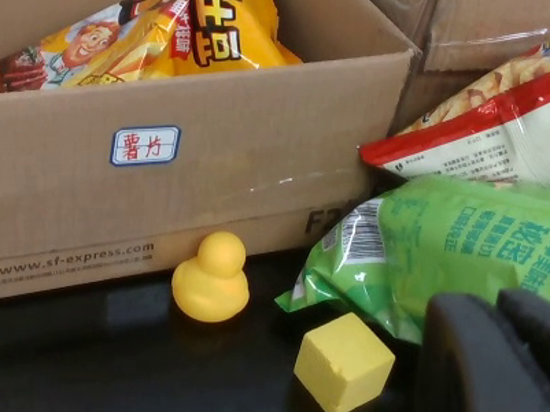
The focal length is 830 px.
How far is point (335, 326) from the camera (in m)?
0.47
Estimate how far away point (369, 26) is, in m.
0.53
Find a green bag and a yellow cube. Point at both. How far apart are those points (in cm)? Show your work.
Green bag: pixel (471, 248), depth ~ 43.0 cm
Yellow cube: pixel (342, 362), depth ~ 45.5 cm
Offset across the image ~ 9.0 cm
Depth offset = 45.5 - 43.0 = 2.5 cm
Straight-line distance = sqrt(offset across the image**2 + depth offset**2) = sqrt(9.0**2 + 2.5**2) = 9.3 cm
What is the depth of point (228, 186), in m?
0.50
